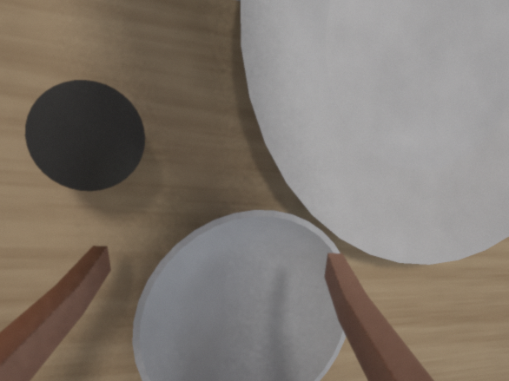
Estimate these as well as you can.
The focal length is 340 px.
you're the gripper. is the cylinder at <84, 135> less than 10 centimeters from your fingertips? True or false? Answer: true
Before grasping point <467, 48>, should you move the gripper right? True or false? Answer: true
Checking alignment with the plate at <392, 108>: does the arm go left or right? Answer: right
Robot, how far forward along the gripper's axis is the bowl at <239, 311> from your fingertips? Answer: 0.045 meters
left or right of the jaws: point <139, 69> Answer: left
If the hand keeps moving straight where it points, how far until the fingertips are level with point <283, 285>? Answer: 0.056 meters
